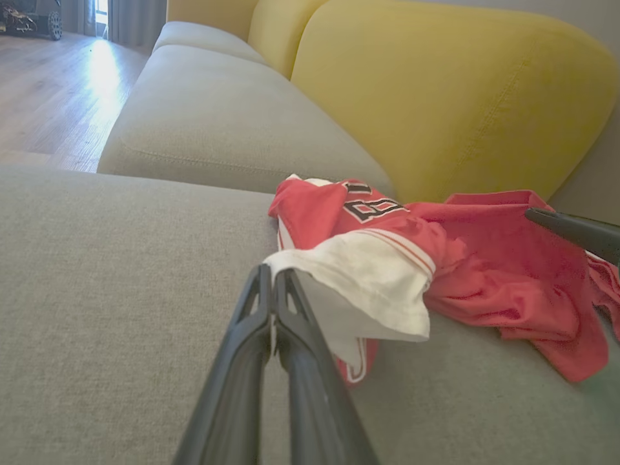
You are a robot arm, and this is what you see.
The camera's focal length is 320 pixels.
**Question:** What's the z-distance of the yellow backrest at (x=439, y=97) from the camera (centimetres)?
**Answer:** 65.3

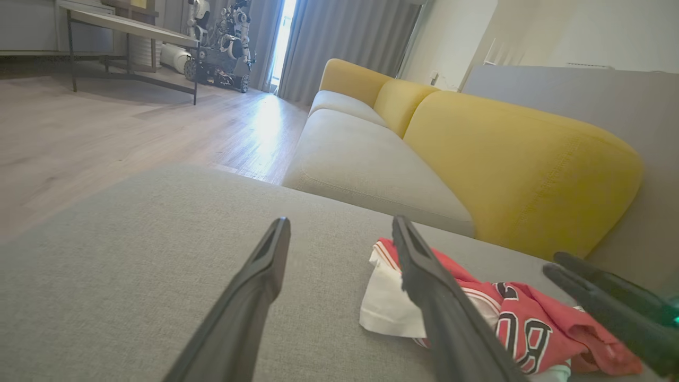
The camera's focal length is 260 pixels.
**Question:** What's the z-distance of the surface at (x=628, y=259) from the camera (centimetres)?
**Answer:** 64.7

